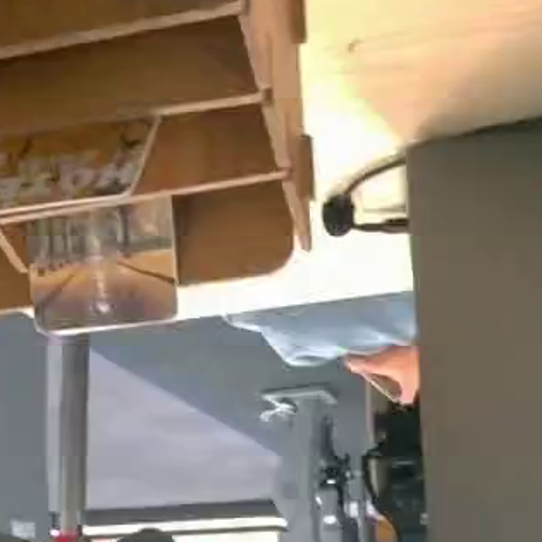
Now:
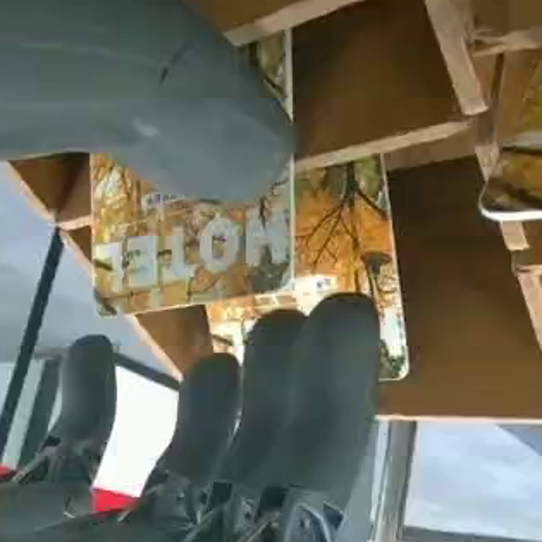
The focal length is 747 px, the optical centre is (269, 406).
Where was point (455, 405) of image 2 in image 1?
out of view
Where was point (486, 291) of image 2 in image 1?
out of view
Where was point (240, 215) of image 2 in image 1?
out of view
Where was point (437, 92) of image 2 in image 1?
out of view
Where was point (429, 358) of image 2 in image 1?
out of view
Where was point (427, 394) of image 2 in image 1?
out of view
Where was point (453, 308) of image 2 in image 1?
out of view
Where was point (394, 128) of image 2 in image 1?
out of view
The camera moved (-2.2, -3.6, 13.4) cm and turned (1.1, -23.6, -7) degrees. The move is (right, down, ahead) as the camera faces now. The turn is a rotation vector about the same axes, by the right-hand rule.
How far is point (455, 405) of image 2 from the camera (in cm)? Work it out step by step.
Match in image 1: out of view, so can't triangulate
Depth ~ 15.6 cm
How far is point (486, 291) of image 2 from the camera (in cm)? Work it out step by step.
Match in image 1: out of view, so can't triangulate
Depth ~ 16.1 cm
